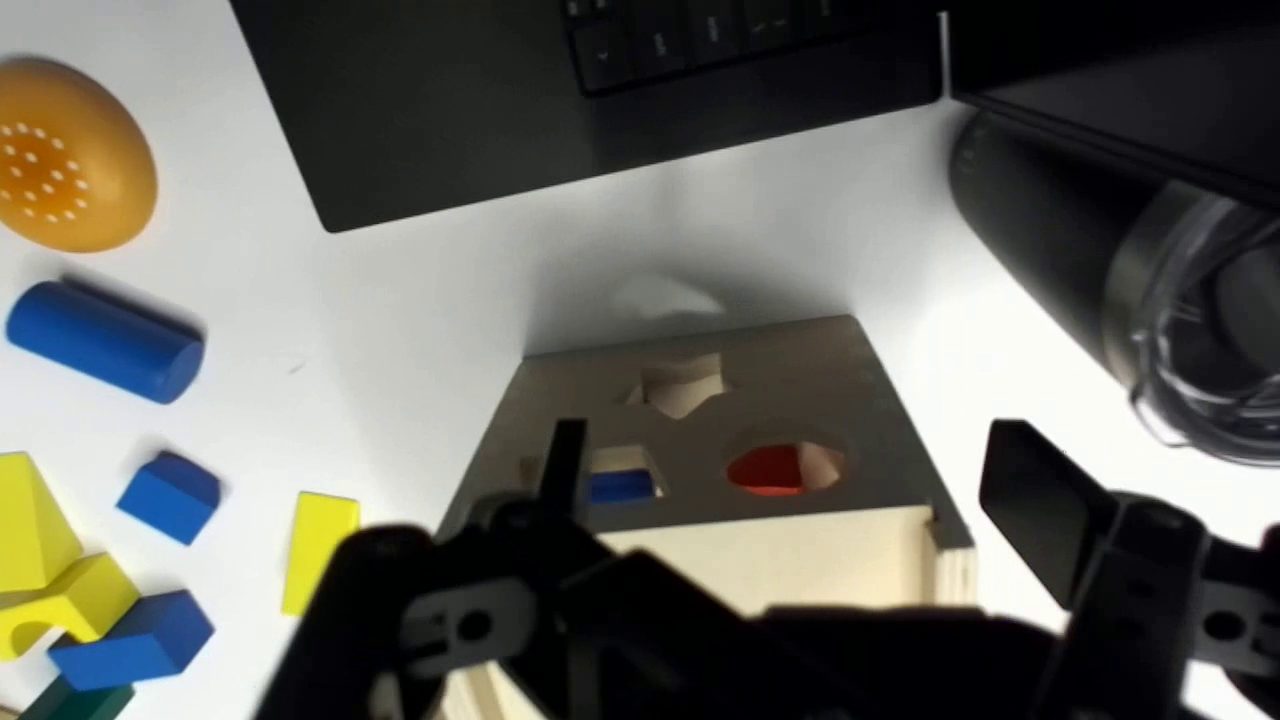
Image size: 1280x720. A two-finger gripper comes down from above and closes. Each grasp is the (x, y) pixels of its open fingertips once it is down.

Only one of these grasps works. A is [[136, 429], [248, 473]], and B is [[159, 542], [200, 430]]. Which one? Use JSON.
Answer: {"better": "B", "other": "slips"}

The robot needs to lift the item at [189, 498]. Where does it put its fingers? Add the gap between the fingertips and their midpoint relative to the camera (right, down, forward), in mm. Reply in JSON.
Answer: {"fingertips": [[126, 469], [234, 513]], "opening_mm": 50, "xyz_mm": [-216, 60, 342]}

